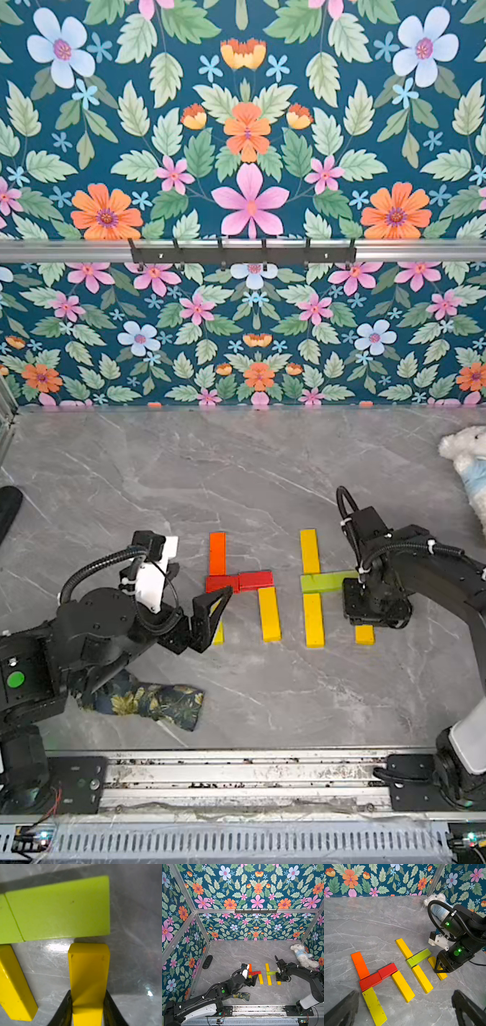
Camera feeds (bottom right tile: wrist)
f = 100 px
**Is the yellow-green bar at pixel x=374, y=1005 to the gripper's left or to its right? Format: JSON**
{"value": "left"}

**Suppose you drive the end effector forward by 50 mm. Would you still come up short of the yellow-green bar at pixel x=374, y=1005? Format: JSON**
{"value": true}

